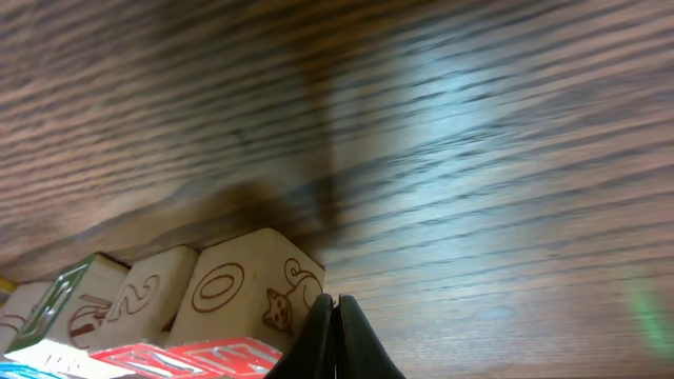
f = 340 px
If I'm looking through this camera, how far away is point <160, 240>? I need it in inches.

Approximately 4.2 inches.

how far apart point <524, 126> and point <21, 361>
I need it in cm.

Approximately 16.0 centimetres.

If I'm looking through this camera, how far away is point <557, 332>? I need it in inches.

Approximately 5.4 inches.

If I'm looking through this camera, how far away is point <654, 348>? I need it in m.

Approximately 0.142 metres.

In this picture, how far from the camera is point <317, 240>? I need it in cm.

Approximately 10.0 centimetres.

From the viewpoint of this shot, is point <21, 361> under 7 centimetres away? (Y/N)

N.

